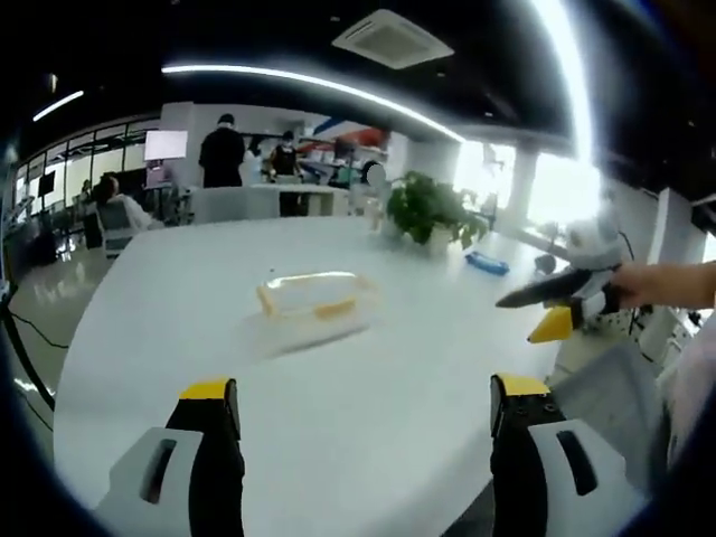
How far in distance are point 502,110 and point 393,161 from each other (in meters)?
3.388

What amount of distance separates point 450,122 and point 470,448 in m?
5.582

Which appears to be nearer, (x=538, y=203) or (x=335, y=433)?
(x=335, y=433)

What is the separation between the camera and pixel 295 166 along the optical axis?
405.6 cm

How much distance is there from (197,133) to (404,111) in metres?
4.274

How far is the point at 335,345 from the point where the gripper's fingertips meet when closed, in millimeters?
240

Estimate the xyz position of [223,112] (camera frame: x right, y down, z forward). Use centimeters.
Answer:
(-290.8, -319.9, 342.3)

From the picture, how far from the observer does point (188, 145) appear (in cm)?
318.9

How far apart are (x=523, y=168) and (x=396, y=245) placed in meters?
4.634

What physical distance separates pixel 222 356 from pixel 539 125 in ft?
17.819

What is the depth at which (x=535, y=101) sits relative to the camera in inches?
93.45

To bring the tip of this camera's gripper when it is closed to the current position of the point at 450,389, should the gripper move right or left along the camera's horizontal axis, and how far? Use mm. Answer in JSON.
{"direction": "right", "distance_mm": 121}

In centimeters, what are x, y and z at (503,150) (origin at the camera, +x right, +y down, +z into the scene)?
(295.0, -251.8, 397.4)

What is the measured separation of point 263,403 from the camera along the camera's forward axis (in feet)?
0.744

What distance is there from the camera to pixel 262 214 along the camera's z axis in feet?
3.519

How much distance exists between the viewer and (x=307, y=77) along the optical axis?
304.8 cm

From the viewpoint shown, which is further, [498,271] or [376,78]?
[376,78]

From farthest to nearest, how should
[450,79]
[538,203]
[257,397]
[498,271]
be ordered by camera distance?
[538,203], [450,79], [498,271], [257,397]

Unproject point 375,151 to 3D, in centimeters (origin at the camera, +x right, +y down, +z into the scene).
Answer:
(25.4, -297.6, 552.9)

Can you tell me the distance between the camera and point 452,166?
17.384 ft

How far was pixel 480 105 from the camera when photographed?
327.2 centimetres

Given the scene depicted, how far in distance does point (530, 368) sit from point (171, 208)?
445.5 centimetres

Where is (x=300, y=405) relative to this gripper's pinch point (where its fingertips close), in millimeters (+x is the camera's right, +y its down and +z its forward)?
(-73, 109, 114)

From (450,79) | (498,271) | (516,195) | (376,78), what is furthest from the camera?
(516,195)

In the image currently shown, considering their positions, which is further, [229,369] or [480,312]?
[480,312]

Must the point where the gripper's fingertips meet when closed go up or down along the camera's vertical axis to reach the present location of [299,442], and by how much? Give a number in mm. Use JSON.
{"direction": "down", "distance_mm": 130}

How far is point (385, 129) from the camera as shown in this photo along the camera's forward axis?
18.016 ft
